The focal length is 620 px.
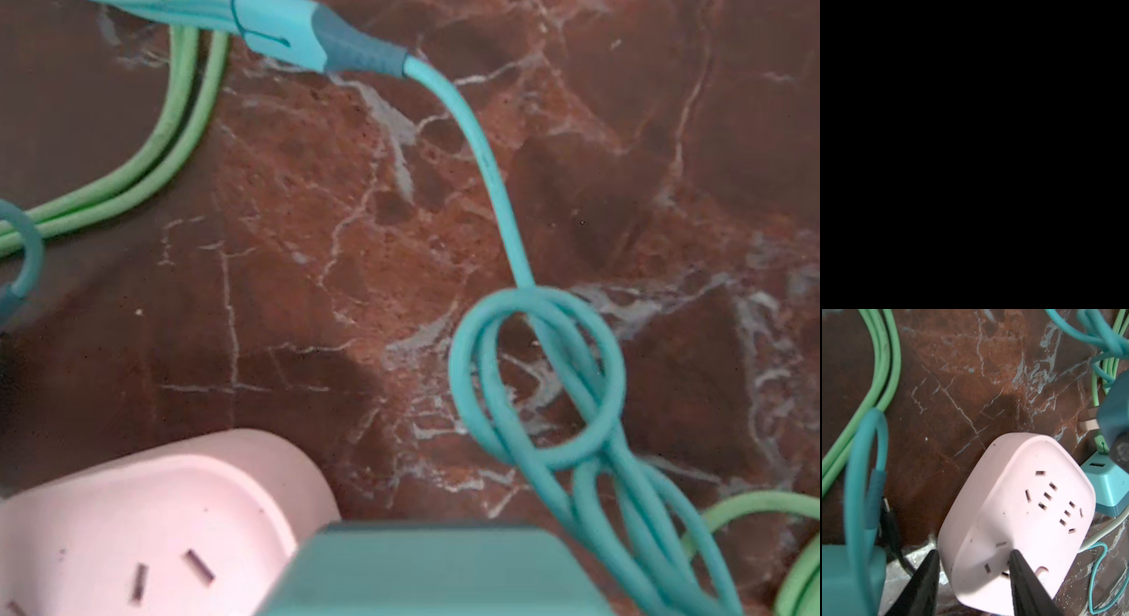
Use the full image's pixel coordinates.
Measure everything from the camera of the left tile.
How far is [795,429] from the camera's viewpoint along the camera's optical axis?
0.134 meters

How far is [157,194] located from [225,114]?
0.087 ft

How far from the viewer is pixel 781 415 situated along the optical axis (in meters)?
0.134

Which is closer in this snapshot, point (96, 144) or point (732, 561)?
point (732, 561)

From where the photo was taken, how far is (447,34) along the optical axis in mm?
146

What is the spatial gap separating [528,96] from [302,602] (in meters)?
0.115

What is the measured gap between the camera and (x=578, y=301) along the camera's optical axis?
0.132m

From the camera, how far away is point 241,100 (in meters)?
0.156

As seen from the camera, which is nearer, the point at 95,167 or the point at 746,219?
the point at 746,219

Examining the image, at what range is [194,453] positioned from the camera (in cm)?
12.7

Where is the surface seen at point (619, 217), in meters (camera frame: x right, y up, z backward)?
(0.048, 0.019, -0.140)

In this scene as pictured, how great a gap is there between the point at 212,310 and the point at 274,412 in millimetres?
29

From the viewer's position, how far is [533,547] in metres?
0.081

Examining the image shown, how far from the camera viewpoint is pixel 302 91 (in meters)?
0.153

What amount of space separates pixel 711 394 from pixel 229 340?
4.50 inches

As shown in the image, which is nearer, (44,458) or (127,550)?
(127,550)

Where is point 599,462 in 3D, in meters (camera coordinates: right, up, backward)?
(0.035, -0.026, -0.114)

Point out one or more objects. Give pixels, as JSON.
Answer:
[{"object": "soft teal cable", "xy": [505, 209]}]
